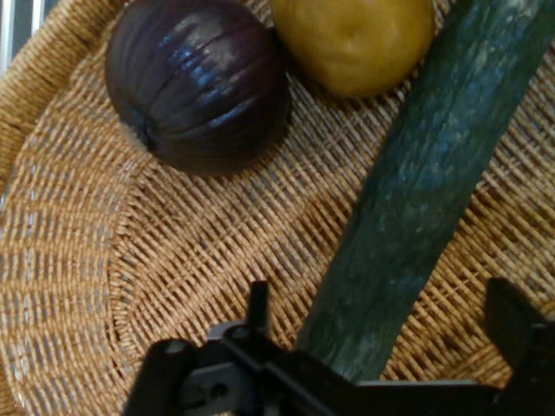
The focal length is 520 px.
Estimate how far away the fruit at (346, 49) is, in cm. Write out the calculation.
Actual size: about 5.4 cm
Edge pixels: (288, 49), (427, 49)
Size in pixels = 427 - 288 = 139 px
Distance = focal length * actual size / size in pixels = 520 * 5.4 / 139 = 20.2 cm
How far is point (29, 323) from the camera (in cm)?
27.1
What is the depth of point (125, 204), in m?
0.290
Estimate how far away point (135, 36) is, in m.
0.201
